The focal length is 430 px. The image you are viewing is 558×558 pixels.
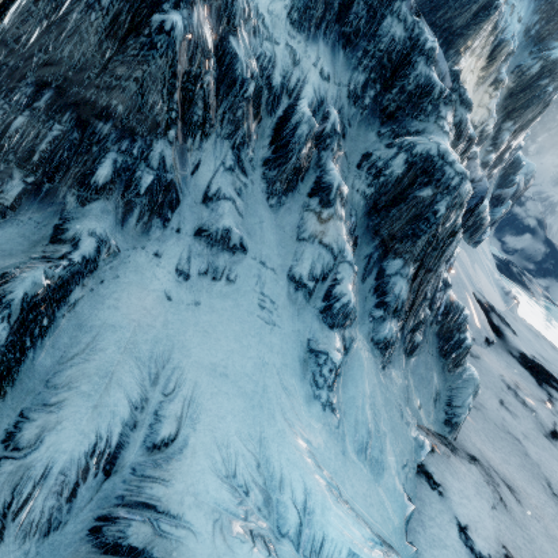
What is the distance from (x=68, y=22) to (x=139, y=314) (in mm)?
2267

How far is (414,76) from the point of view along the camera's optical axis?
638 centimetres

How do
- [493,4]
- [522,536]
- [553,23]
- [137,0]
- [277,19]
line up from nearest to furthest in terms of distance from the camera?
1. [137,0]
2. [277,19]
3. [522,536]
4. [493,4]
5. [553,23]

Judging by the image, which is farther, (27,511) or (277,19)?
(277,19)

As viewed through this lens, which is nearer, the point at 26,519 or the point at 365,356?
the point at 26,519

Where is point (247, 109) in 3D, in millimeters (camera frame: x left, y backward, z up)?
(331, -4358, 1739)

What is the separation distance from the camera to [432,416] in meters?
6.82

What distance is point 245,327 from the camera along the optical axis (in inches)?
159

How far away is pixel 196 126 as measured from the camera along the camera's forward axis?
3.93 meters

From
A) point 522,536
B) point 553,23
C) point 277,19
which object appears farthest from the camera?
point 553,23

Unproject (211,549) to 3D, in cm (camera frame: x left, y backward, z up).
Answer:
(42, -265, -161)

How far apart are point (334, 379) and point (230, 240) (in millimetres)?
1791

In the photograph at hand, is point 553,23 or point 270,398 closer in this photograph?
point 270,398

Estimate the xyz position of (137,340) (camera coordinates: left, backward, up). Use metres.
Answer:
(1.08, -3.25, -0.46)

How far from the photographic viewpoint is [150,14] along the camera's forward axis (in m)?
3.25

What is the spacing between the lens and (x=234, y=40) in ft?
13.5

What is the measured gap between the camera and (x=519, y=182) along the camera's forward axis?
23.9 m

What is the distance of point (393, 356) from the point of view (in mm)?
6254

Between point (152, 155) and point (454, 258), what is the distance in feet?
27.1

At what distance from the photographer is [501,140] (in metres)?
20.6

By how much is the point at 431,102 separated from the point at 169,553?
6488mm

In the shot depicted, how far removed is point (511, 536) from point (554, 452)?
4.64 metres

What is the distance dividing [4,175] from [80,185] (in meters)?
0.54
